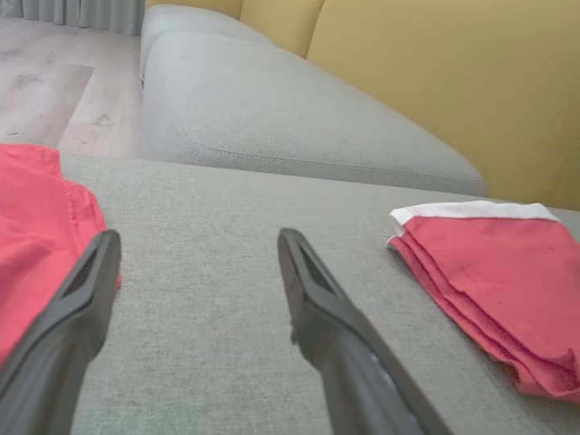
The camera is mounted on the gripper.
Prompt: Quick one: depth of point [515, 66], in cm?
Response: 79.2 cm.

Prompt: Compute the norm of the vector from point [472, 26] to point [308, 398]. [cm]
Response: 91.6 cm.

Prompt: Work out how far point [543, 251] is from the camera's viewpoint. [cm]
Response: 30.7 cm.

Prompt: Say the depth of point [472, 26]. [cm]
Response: 88.6 cm.

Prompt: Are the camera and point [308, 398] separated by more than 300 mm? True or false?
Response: False.

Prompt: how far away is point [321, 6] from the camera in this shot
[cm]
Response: 155.5 cm.

